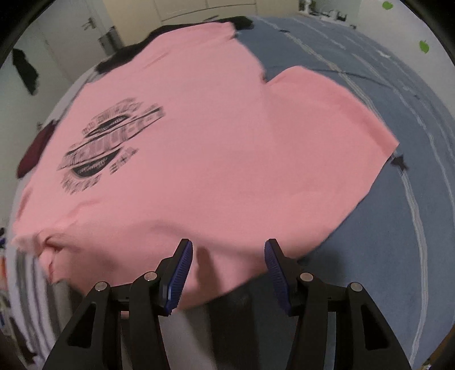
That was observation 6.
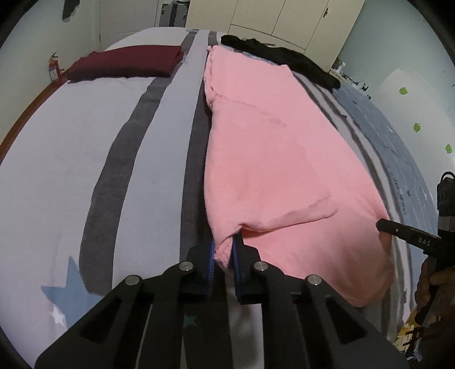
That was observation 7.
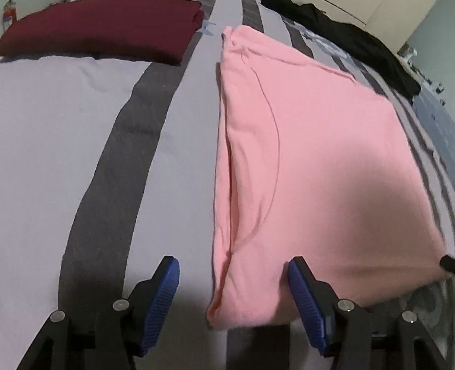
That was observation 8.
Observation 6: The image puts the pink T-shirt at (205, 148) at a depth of 18.9 centimeters.
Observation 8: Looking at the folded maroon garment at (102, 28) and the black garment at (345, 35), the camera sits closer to the folded maroon garment.
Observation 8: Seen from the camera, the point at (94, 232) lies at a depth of 11.9 centimeters.
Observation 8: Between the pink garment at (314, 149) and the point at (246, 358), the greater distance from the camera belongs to the pink garment at (314, 149).
